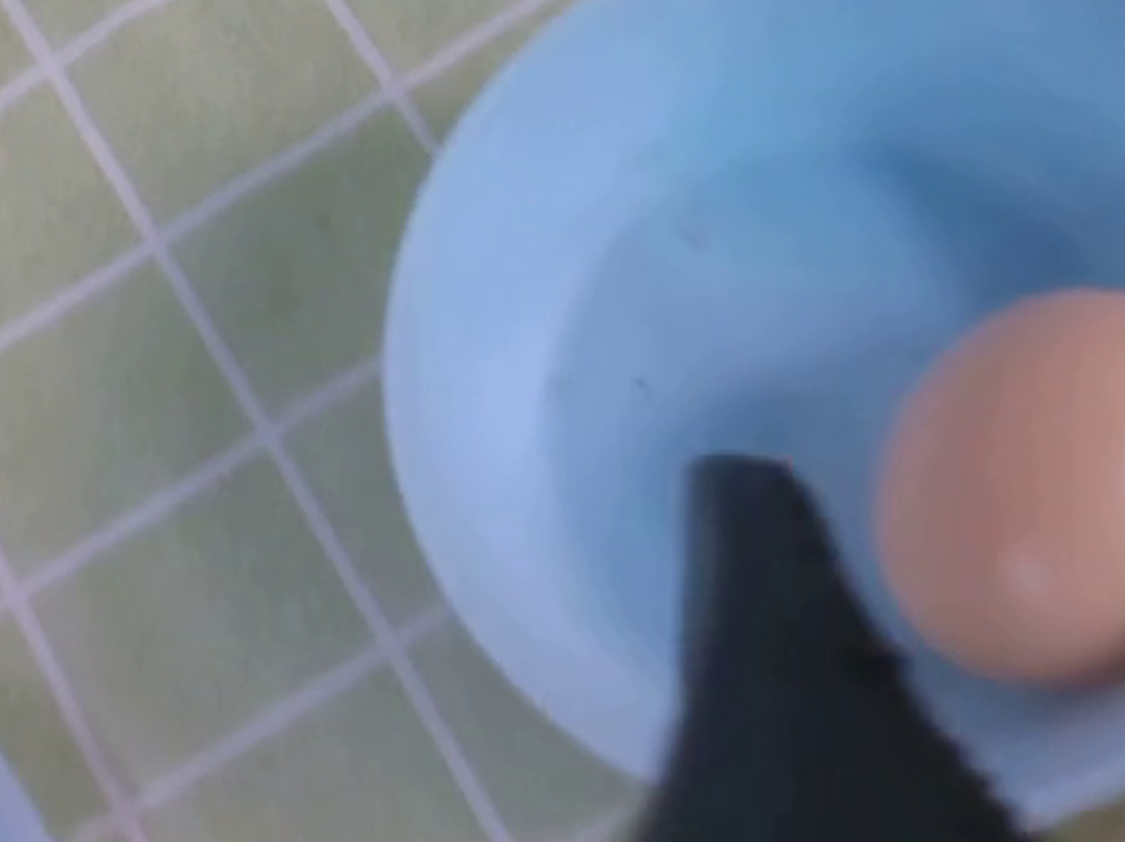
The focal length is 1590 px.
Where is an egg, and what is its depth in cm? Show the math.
Position in the image: (1060, 485)
Endpoints: (1027, 681), (1092, 291)
Size in pixels = √((1092 − 1027)² + (681 − 291)²) = 395 px
Actual size ≈ 5.5 cm
Distance = focal length × actual size ÷ size in pixels = 1590 × 5.5 ÷ 395 = 22.1 cm
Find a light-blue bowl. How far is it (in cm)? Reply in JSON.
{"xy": [814, 139], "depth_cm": 26.2}
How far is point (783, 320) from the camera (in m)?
0.263
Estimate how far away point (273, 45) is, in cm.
29.8
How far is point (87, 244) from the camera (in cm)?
29.4
